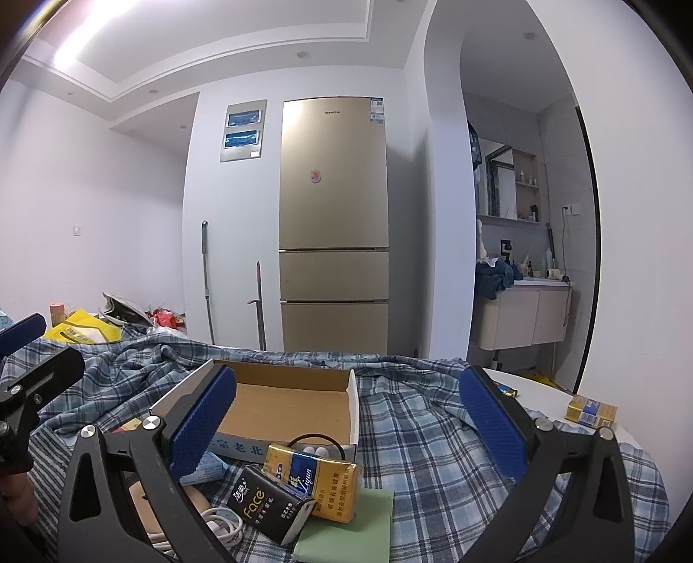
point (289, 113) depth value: 1.14 meters
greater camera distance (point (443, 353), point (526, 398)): point (443, 353)
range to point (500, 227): 1.67 meters
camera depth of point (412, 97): 1.44 meters
